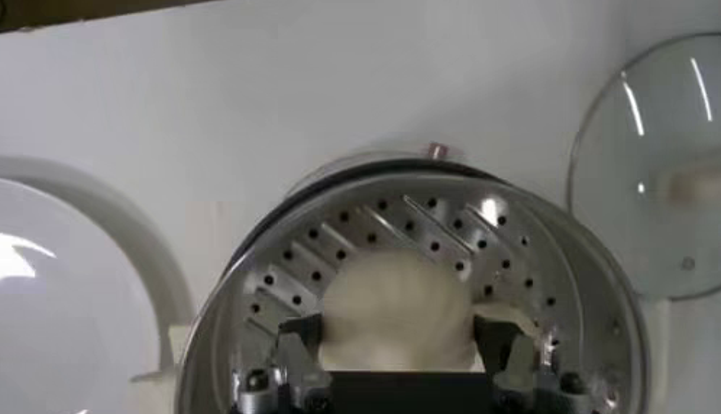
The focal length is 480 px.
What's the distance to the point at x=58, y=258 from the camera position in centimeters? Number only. 45.6
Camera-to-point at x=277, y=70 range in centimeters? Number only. 45.2
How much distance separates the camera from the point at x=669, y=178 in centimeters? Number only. 47.9
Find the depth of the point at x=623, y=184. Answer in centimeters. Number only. 49.6
